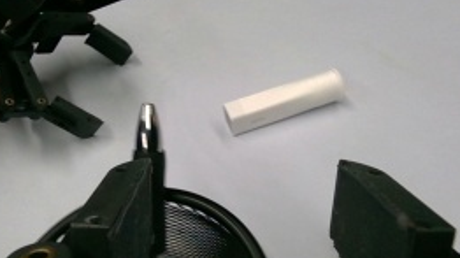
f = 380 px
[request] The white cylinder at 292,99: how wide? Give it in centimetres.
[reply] 2.4 centimetres
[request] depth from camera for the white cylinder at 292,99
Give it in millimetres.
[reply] 280 millimetres
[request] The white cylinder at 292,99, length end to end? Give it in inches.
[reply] 3.5 inches
